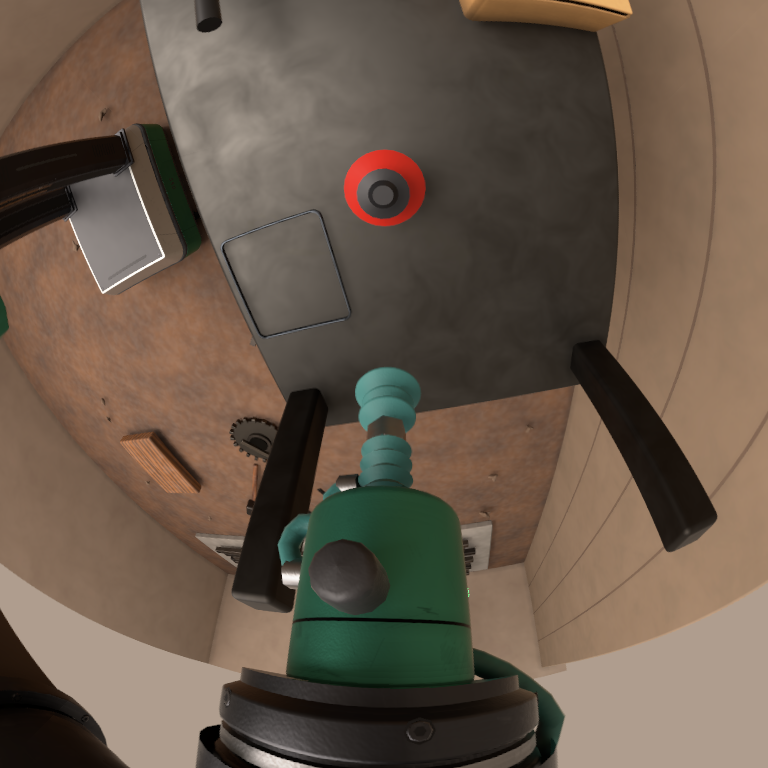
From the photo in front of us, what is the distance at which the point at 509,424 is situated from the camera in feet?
5.486

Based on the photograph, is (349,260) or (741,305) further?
(741,305)

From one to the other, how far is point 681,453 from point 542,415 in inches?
59.29

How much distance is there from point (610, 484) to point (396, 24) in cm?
160.2

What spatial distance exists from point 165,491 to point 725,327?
3418mm

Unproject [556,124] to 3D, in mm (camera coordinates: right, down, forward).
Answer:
(183, -275, 237)

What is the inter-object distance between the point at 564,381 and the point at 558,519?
1958mm

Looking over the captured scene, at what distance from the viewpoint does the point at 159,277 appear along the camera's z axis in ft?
3.815

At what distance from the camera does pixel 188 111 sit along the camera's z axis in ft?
0.742

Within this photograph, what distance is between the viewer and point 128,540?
7.545ft

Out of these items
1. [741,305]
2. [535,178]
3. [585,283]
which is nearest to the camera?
[535,178]

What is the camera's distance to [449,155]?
0.897 ft

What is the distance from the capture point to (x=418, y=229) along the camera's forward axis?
326mm

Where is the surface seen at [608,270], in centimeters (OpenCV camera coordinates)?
(28.9, -14.6, 33.7)

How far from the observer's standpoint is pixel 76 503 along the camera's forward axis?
1837mm

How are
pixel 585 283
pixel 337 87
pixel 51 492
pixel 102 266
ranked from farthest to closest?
pixel 51 492
pixel 102 266
pixel 585 283
pixel 337 87

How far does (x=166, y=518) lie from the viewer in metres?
2.667

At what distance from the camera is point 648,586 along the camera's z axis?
0.777m

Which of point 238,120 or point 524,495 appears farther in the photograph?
point 524,495

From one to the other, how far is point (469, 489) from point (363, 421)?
7.031 feet

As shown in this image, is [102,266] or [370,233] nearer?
[370,233]

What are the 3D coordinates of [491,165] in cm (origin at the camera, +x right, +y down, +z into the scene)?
(11.2, -22.7, 27.6)

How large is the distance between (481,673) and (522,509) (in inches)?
102.99
